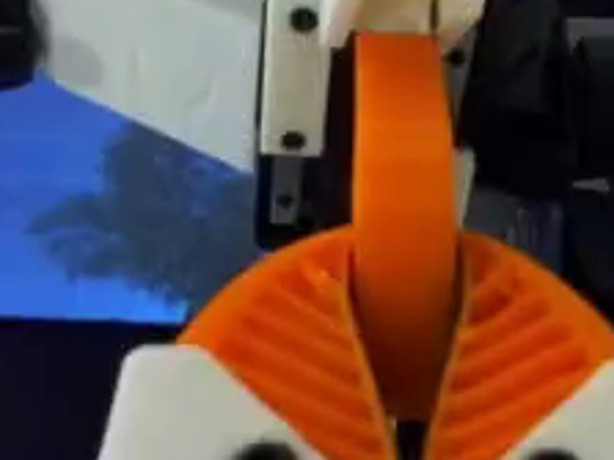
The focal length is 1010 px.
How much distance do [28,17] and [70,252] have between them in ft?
7.456

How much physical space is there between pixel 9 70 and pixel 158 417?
26.6cm

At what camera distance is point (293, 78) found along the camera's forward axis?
286 millimetres

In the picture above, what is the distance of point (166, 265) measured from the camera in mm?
2564

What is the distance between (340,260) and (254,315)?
0.059 feet

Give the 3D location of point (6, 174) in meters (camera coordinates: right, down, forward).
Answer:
(-0.760, -0.143, 2.633)

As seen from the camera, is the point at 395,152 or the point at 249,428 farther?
the point at 395,152

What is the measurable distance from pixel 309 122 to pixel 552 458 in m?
0.193

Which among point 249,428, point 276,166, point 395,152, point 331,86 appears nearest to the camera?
point 249,428

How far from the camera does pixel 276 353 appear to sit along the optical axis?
135 millimetres

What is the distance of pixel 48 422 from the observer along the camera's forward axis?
1.755 m

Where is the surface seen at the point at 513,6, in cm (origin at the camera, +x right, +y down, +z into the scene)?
(7.9, -8.5, 37.7)

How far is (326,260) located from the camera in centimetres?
15.3

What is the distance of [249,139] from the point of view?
0.325 meters

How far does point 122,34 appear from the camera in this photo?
1.107ft

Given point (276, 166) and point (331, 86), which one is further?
point (276, 166)

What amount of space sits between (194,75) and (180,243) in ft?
7.466

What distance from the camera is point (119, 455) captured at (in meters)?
0.115

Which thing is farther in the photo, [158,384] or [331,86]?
[331,86]

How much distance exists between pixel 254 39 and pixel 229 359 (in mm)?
189

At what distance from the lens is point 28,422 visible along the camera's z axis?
5.761 feet

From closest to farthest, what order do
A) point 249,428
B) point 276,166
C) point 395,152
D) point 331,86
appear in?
1. point 249,428
2. point 395,152
3. point 331,86
4. point 276,166

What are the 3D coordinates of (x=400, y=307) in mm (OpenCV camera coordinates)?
(14, 11, 150)
